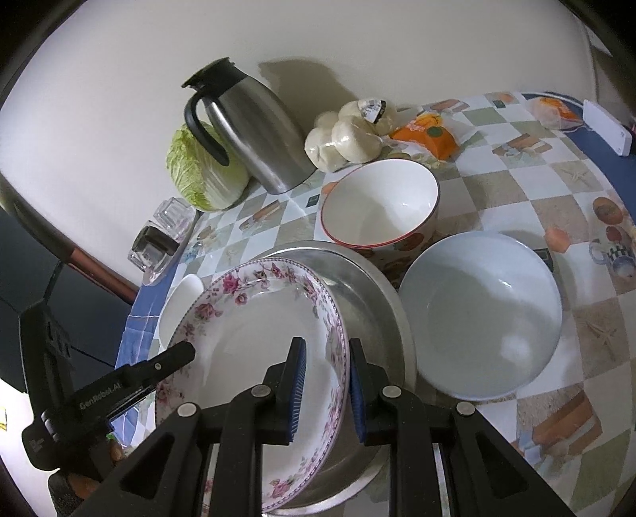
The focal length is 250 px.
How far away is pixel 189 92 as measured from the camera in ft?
1.17

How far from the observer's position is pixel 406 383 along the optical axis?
12.3 cm

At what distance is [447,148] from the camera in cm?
25.3

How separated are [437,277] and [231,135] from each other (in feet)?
1.23

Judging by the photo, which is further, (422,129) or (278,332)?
(422,129)

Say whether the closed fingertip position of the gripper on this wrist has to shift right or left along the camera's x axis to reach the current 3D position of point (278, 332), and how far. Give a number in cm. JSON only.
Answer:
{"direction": "left", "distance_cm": 3.2}

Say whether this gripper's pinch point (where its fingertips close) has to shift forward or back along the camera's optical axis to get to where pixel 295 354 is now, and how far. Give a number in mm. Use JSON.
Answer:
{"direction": "back", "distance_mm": 25}

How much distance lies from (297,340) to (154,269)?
2.058ft

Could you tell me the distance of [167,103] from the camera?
1.216 ft

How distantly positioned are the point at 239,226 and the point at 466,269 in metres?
0.40

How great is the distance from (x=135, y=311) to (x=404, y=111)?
2.771ft

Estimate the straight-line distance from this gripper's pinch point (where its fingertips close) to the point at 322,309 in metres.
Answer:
0.02

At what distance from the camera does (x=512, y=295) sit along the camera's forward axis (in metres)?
0.14

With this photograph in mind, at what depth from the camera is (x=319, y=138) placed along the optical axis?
1.078ft

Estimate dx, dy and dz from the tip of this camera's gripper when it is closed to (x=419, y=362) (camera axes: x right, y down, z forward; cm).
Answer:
(5.7, 1.3, 0.3)

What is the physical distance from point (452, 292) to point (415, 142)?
233 millimetres

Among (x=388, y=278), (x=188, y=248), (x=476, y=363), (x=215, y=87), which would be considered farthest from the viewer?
(x=188, y=248)

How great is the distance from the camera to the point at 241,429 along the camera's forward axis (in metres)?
0.06

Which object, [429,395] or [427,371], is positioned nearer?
[427,371]

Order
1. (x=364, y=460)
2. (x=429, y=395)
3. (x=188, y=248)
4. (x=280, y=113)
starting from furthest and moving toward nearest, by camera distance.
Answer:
(x=188, y=248)
(x=280, y=113)
(x=429, y=395)
(x=364, y=460)

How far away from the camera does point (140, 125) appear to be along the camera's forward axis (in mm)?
408

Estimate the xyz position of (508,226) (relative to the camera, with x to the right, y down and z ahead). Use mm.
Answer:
(183, -53, 186)

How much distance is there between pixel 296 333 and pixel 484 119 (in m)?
0.42

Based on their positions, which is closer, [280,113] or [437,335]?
[437,335]

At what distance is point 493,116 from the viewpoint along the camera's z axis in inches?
10.30

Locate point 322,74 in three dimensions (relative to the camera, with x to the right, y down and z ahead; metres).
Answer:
(-0.001, -0.385, 0.338)

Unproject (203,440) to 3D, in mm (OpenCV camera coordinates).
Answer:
(-39, 53, 61)
